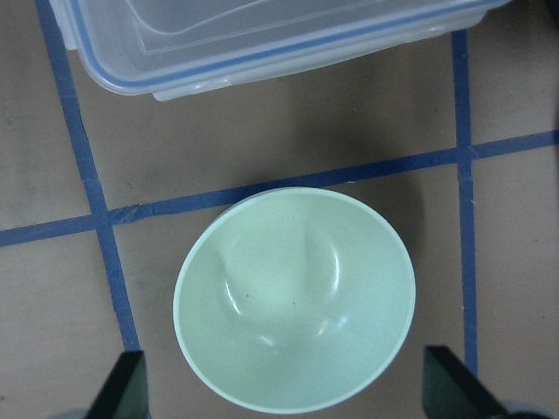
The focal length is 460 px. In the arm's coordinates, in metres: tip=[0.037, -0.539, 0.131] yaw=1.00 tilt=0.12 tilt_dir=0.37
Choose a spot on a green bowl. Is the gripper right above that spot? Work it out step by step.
Green bowl: at (295, 296)
Where the gripper would land: (245, 245)
Error right in the image ~ 0.033 m
Error up in the image ~ -0.039 m
Image right, in the arm's axes = (cos(yaw), sin(yaw)) = (cos(1.00), sin(1.00)) = (0.540, 0.841)
Image up, in the arm's axes = (-sin(yaw), cos(yaw)) = (-0.841, 0.540)
Move = error right * image right + error up * image up = 0.033 * (0.540, 0.841) + (-0.039) * (-0.841, 0.540) = (0.051, 0.007) m
Goal = tip + move = (0.037, -0.539) + (0.051, 0.007) = (0.088, -0.532) m
Length of the move = sqrt(0.051**2 + 0.007**2) = 0.051 m
Lined up (within 0.02 m)? 0.051 >= 0.02, so no
